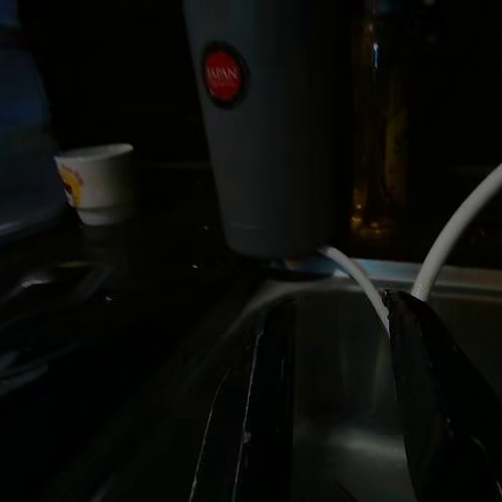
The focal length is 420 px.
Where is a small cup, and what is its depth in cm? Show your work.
Location: (96, 173)
Edges: (65, 189), (133, 181)
Size in the image = √((133 − 65)² + (189 − 181)²) = 68 px
Real size ≈ 7.4 cm
Distance = focal length × real size / size in the image = 420 × 7.4 / 68 = 45.7 cm
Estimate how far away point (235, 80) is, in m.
0.329
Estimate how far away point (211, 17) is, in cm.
32.0
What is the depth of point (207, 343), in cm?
31.6
